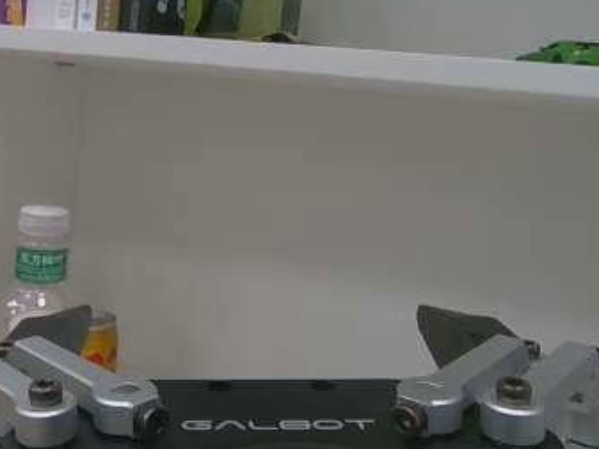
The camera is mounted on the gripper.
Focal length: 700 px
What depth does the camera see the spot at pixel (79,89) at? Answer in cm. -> Roughly 71.6 centimeters
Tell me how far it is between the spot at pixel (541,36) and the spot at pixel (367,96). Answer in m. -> Roughly 0.159 meters
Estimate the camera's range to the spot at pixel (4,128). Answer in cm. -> Roughly 60.6 centimeters
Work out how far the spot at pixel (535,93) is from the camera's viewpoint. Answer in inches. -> Roughly 16.5 inches
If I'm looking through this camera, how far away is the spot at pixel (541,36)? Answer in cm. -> Roughly 62.7 centimeters
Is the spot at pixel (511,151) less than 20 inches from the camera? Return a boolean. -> False
